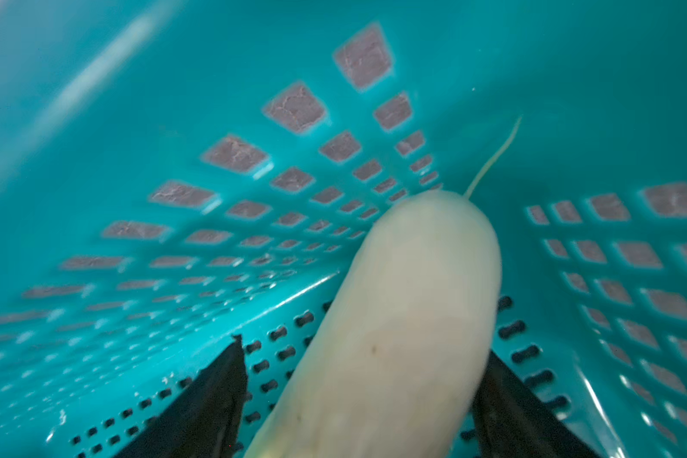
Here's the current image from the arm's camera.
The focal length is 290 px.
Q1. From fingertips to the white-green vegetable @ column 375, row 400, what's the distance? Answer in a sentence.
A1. The Euclidean distance from the gripper fingertips to the white-green vegetable @ column 375, row 400 is 0.029 m.

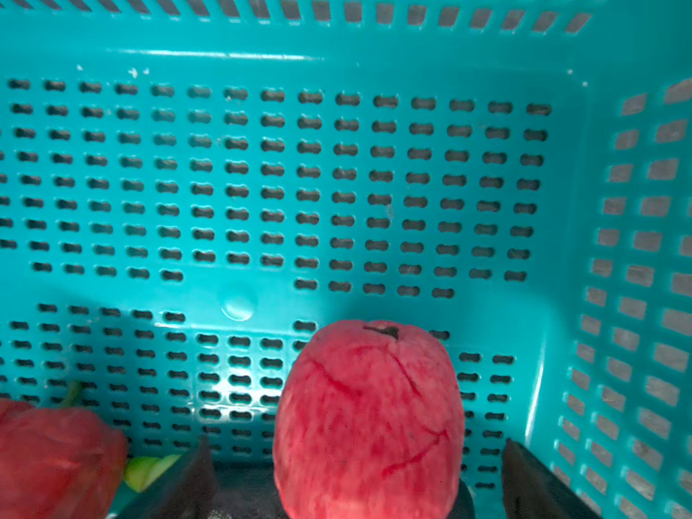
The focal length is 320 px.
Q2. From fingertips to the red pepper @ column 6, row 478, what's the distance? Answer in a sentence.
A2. The Euclidean distance from the gripper fingertips to the red pepper @ column 6, row 478 is 0.118 m.

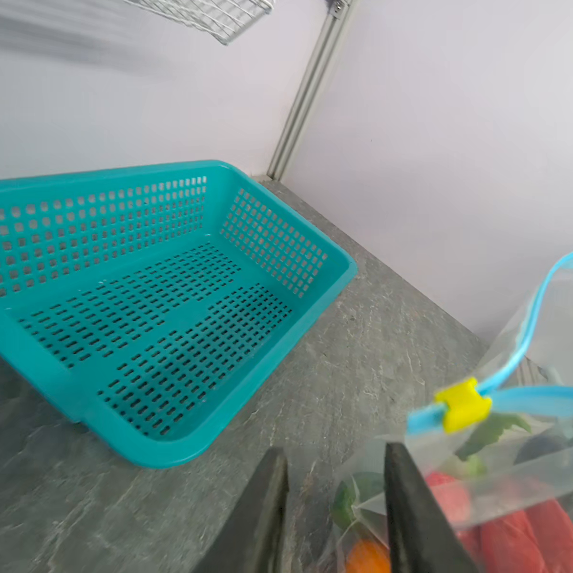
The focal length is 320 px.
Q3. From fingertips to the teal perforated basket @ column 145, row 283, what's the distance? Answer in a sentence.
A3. The Euclidean distance from the gripper fingertips to the teal perforated basket @ column 145, row 283 is 0.375 m.

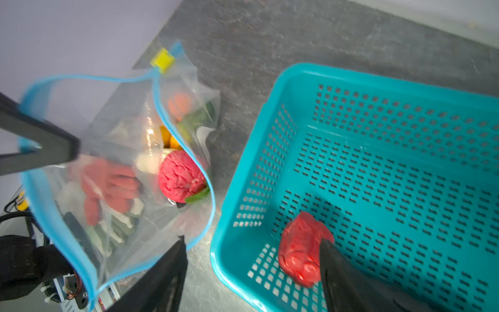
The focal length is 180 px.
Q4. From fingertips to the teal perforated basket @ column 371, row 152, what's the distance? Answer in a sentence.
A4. The Euclidean distance from the gripper fingertips to the teal perforated basket @ column 371, row 152 is 0.263 m.

